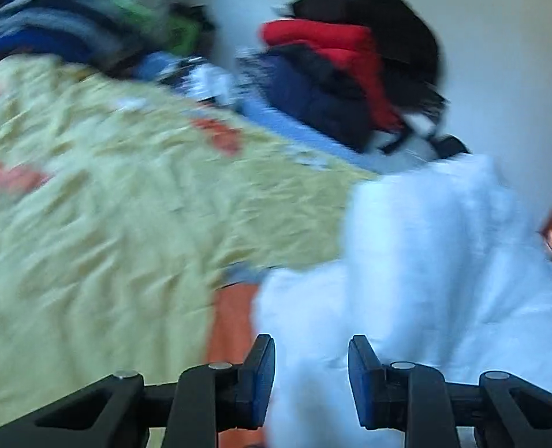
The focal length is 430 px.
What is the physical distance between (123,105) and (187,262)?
0.339m

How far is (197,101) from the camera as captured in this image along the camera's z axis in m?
0.795

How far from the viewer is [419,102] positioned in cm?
184.6

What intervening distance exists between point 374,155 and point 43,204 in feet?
5.470

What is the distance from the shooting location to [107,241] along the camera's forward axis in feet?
1.051

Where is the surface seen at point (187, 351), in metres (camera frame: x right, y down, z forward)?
(-0.057, 0.080, 0.262)

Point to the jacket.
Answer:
[439,274]

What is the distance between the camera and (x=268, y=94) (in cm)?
164.6

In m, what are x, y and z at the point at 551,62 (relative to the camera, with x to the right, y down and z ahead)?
(1.429, -0.880, 1.822)

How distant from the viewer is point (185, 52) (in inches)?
89.48

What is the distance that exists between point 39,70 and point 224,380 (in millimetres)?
584

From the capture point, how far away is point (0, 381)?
176mm

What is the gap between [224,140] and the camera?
646mm

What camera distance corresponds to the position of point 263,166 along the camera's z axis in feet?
2.066

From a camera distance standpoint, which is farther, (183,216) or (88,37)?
(88,37)

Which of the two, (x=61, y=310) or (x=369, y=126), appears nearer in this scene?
(x=61, y=310)

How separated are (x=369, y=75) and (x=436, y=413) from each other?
174.5 cm

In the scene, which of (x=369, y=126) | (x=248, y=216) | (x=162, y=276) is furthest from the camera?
(x=369, y=126)
